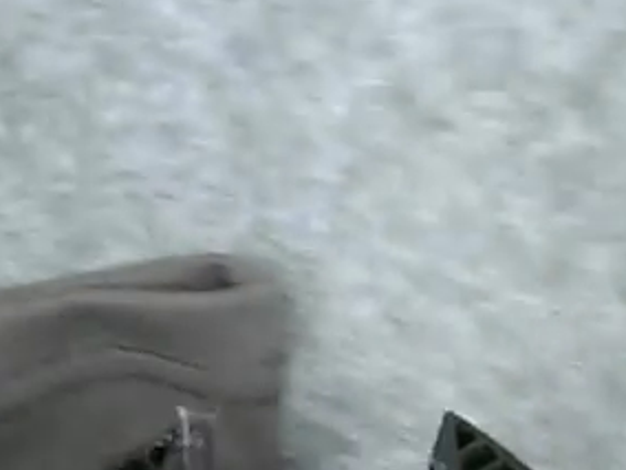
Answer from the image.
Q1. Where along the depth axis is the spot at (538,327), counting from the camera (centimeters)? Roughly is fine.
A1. 17 centimetres

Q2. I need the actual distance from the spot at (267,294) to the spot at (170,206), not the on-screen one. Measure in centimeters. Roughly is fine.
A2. 2 centimetres

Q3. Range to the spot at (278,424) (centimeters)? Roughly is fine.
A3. 16 centimetres

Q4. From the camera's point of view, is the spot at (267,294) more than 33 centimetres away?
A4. no

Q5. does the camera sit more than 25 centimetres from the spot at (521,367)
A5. no

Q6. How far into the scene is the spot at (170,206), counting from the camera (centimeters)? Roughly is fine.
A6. 15 centimetres

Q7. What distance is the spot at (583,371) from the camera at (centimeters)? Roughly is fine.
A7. 17 centimetres

